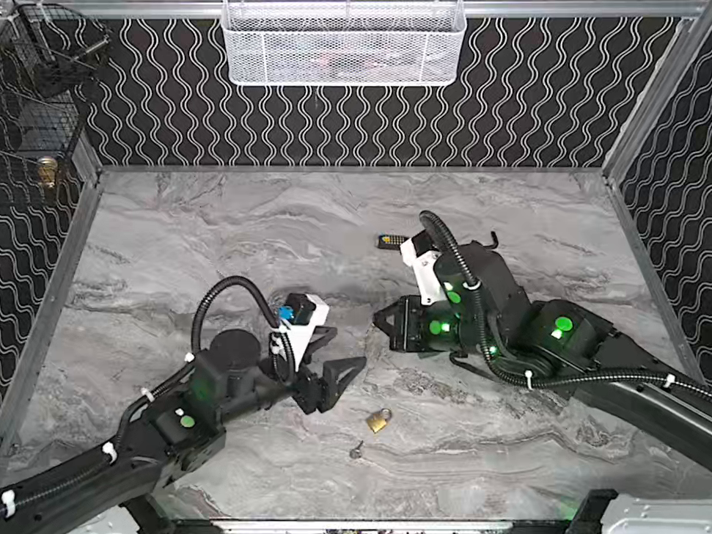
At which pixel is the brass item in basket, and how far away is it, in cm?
(47, 163), 82.8 cm
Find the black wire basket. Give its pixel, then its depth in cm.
(12, 120), 95.4 cm
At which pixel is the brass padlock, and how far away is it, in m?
(377, 421), 0.868 m
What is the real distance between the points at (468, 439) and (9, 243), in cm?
84.4
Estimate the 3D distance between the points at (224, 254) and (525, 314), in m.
0.661
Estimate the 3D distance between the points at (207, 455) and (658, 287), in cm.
94.5
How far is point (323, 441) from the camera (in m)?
0.858
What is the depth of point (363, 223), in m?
1.133
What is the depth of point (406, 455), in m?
0.845
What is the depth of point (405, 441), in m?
0.857
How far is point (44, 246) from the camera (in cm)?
107.6
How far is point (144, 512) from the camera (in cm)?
66.6
